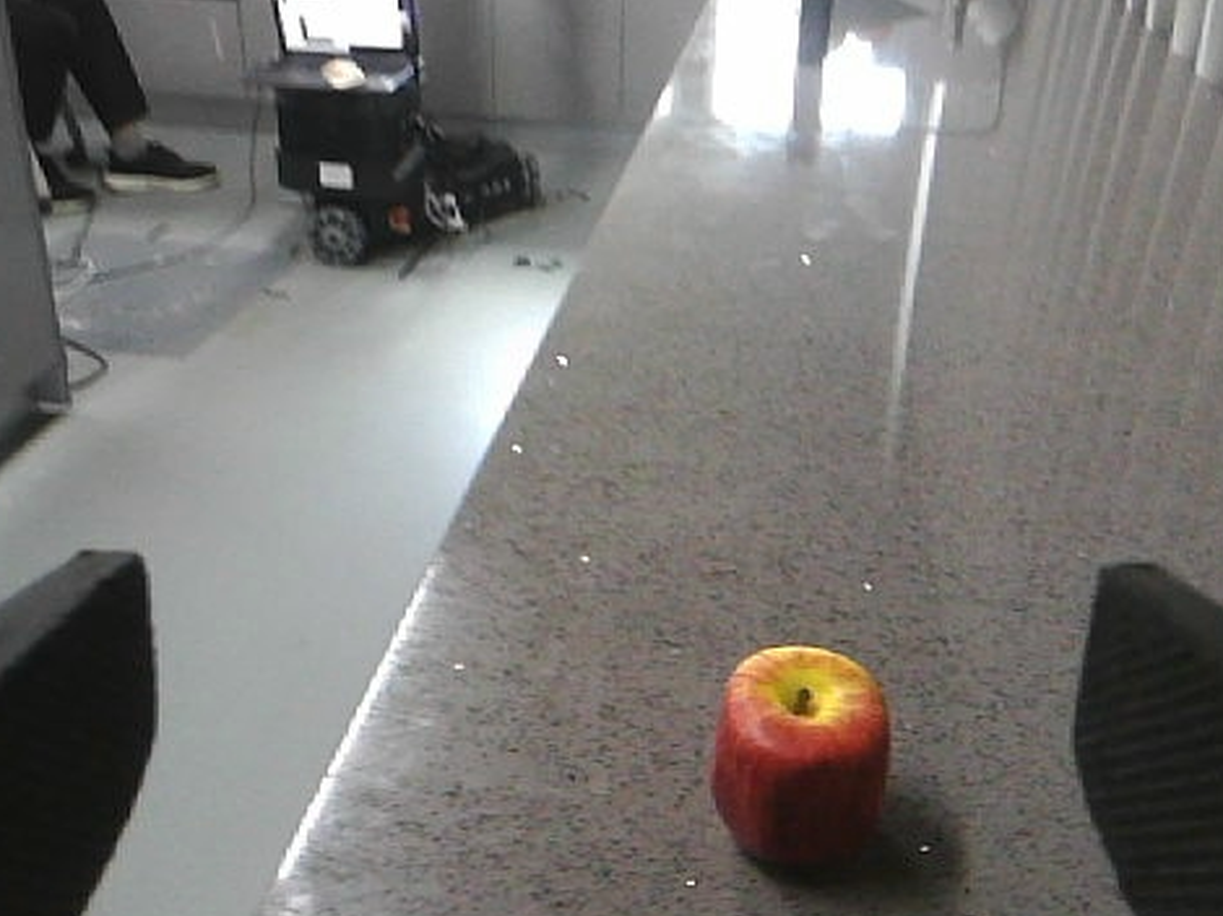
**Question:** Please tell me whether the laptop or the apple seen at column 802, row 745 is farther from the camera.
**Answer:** the laptop

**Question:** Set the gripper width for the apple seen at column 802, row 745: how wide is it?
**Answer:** roughly 0.06m

